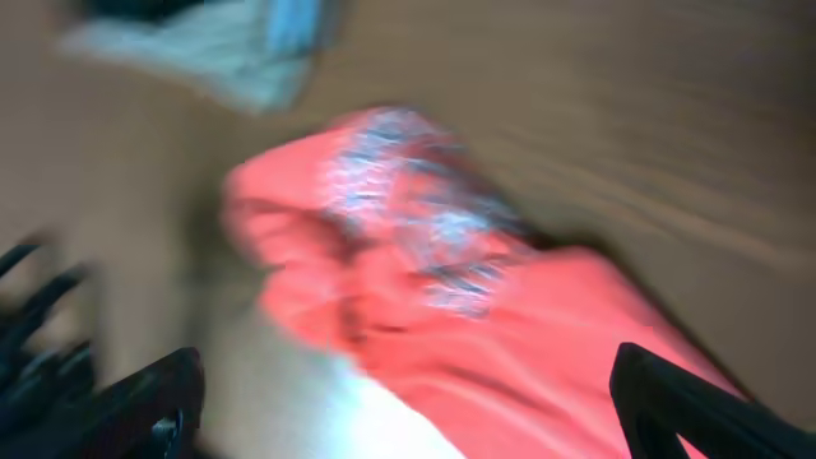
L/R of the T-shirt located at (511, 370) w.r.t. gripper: right
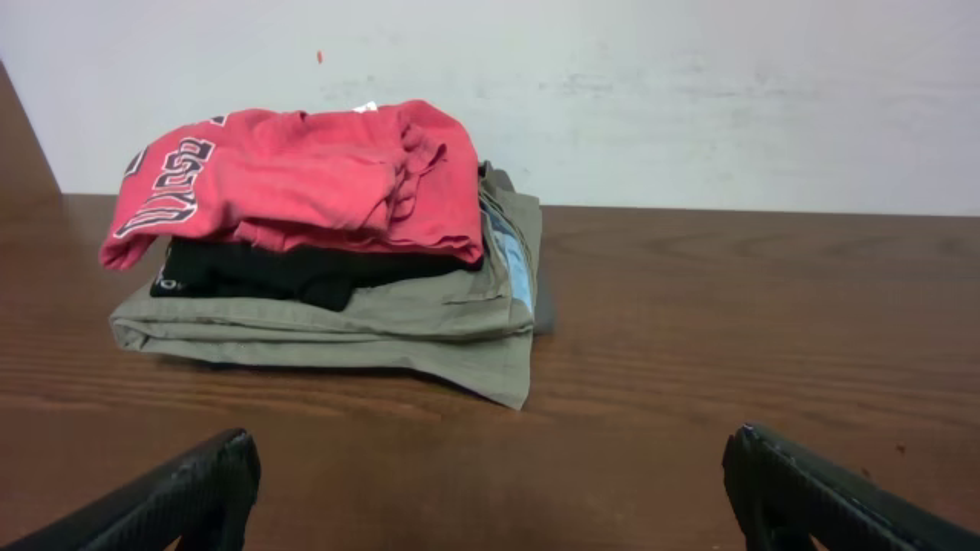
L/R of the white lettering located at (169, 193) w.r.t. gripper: left
